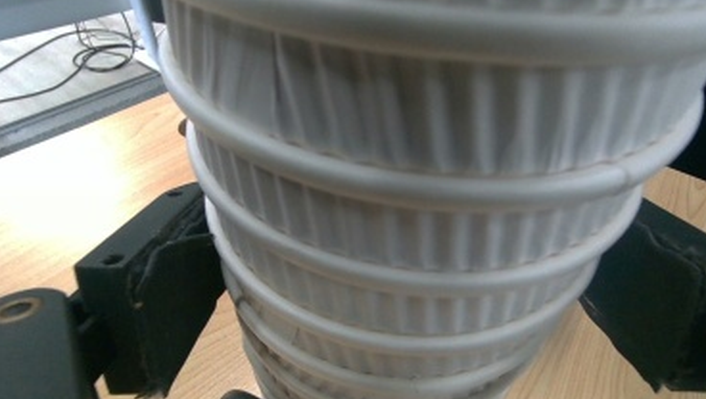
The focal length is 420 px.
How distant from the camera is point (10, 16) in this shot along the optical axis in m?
1.398

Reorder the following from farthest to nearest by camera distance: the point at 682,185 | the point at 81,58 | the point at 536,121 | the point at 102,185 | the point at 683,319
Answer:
1. the point at 81,58
2. the point at 682,185
3. the point at 102,185
4. the point at 683,319
5. the point at 536,121

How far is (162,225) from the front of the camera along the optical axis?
0.255 feet

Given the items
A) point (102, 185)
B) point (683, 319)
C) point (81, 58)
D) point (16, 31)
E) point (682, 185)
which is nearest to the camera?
point (683, 319)

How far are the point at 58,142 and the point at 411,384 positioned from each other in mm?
434

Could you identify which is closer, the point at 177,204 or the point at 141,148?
the point at 177,204

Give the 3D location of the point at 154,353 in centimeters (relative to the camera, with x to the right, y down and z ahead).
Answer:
(-3.5, 2.7, 7.3)

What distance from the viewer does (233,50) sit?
4.1 centimetres

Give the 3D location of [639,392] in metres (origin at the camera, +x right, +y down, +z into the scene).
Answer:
(0.168, 0.113, 0.232)

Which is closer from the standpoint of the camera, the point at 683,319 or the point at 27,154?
the point at 683,319

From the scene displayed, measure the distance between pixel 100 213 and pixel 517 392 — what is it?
0.317 meters

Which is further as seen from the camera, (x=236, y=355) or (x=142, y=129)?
(x=142, y=129)

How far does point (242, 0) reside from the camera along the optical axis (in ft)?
0.122

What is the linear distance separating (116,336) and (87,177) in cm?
34.0

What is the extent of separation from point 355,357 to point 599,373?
244 mm

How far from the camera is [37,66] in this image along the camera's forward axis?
1812 mm

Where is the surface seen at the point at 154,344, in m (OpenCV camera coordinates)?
(-0.035, 0.025, 0.073)

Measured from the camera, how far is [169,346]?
77 millimetres

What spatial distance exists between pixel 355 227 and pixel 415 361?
0.092 ft

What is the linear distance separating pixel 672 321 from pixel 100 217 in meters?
0.353

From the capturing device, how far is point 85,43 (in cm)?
196.7

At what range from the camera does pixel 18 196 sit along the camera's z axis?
33.4 centimetres

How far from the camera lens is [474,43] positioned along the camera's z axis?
0.111 feet
